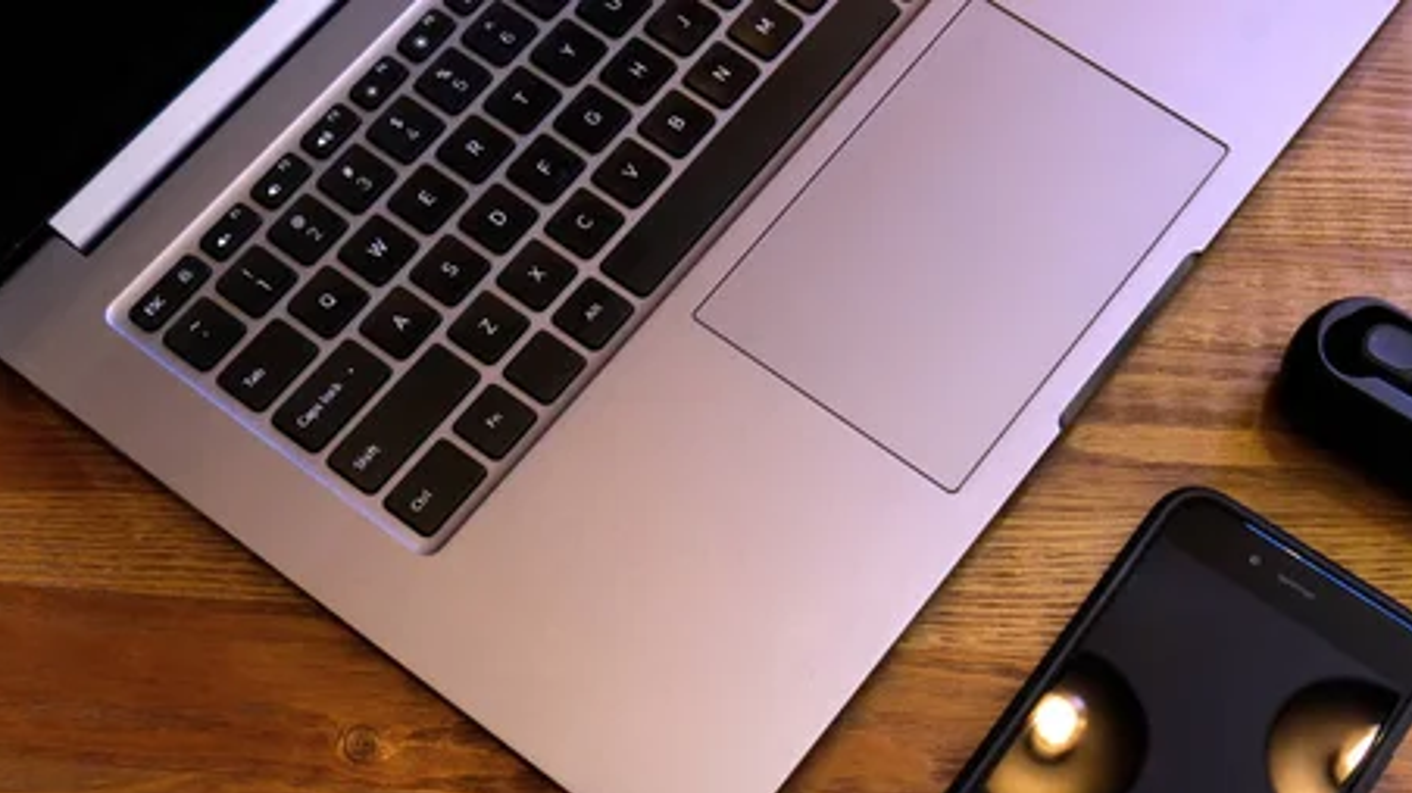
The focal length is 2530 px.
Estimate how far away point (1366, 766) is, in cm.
60.7
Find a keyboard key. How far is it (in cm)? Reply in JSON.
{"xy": [404, 419], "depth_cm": 61.9}
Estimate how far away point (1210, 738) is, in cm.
61.1
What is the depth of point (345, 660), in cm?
62.5
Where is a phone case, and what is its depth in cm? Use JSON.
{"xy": [994, 750], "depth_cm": 60.7}
